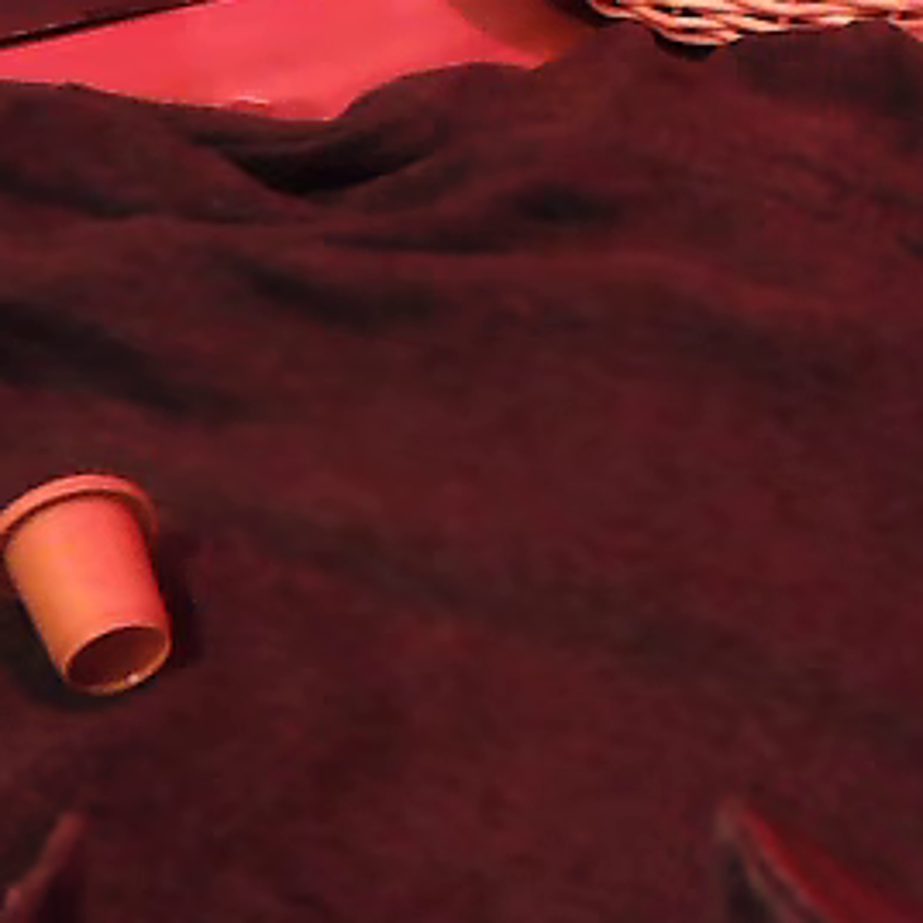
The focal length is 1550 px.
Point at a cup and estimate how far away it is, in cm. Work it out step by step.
Location: (67, 545)
Edges: (61, 481), (88, 689)
Apparent size = sqrt((88 - 61)^2 + (689 - 481)^2) = 210 px
True size ≈ 3.6 cm
Distance = focal length * true size / apparent size = 1550 * 3.6 / 210 = 26.6 cm
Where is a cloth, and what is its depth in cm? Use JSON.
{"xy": [842, 432], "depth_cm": 32.2}
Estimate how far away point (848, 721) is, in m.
0.273
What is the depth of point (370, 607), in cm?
28.8
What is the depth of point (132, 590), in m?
0.262
